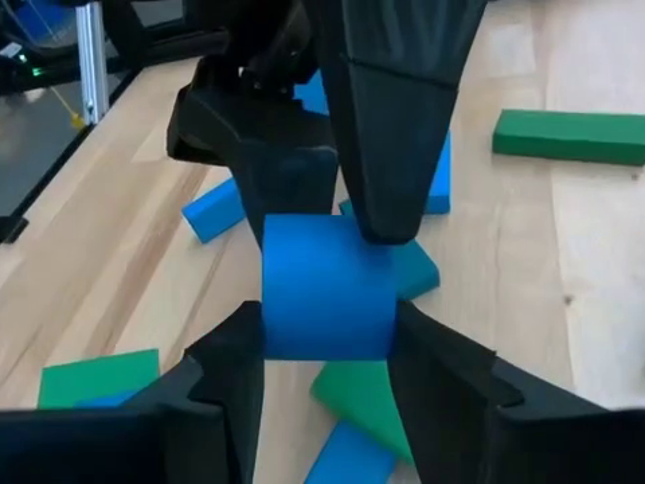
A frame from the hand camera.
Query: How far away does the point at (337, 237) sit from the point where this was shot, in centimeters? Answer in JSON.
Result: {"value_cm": 10.1}
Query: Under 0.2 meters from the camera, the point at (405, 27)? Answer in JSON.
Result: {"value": true}
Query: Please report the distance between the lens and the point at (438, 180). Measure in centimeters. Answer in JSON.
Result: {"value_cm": 25.1}
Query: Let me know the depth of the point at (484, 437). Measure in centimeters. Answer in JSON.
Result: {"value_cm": 6.4}
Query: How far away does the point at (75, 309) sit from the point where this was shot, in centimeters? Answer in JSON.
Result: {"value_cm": 27.9}
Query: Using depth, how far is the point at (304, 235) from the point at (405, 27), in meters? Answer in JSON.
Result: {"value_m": 0.048}
